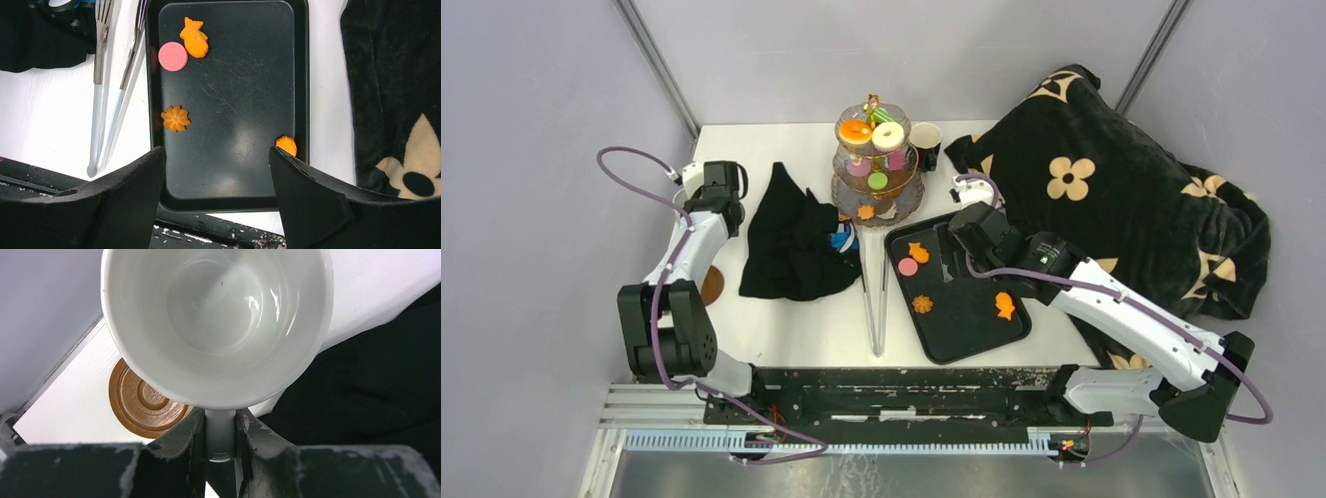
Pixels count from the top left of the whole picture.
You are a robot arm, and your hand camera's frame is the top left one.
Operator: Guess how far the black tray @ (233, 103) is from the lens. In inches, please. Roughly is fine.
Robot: 14 inches
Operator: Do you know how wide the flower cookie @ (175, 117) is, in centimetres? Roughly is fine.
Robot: 4 centimetres
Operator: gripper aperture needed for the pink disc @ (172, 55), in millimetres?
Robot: 46 millimetres
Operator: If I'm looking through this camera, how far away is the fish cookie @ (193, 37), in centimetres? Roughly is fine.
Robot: 34 centimetres
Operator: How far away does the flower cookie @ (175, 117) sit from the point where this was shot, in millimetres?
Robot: 349 millimetres
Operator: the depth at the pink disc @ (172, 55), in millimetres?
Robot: 347 millimetres
